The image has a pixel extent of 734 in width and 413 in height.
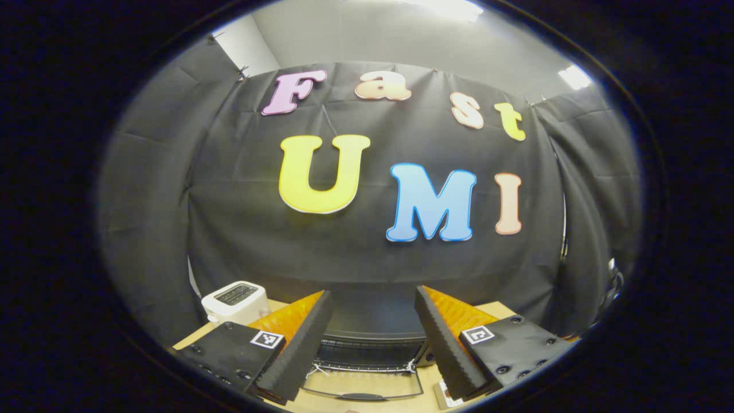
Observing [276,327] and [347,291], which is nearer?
[276,327]

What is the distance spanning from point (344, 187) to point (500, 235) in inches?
27.01

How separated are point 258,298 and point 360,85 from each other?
1020 millimetres

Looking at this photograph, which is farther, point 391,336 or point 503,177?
point 503,177

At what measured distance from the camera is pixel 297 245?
0.626 meters

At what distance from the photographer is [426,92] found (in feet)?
2.079

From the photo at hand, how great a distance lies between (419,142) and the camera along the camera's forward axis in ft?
2.102

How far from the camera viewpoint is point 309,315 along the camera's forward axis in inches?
3.85

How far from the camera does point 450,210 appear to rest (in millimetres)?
639

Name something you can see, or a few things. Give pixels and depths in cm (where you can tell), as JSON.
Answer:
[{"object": "white toaster", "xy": [235, 297], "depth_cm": 37.6}, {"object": "black electric oven", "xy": [367, 351]}]

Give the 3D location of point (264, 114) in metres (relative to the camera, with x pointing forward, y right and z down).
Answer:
(0.642, -0.485, -0.513)

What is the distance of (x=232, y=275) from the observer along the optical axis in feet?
2.051

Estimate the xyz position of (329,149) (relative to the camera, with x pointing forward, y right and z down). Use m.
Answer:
(0.643, -0.144, -0.260)

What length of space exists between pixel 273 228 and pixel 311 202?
0.625ft

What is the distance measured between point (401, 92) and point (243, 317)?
1089mm

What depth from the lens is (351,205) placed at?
0.638 meters

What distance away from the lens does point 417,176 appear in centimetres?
63.7

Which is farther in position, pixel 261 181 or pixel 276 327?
pixel 261 181
